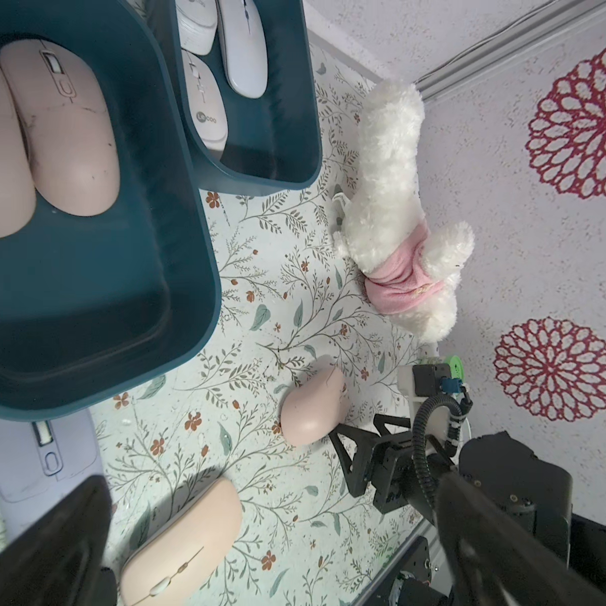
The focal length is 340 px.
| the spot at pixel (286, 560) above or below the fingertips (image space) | below |
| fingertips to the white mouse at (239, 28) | 2 in to the left / 7 in up / 15 in forward |
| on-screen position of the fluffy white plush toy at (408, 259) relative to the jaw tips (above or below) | above |
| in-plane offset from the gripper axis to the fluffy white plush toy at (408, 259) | 6 in to the right / 2 in down |
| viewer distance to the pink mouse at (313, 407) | 15 in |
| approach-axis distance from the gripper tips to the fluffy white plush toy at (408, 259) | 13 in |
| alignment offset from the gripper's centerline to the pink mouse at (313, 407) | 2 in to the right / 7 in down |
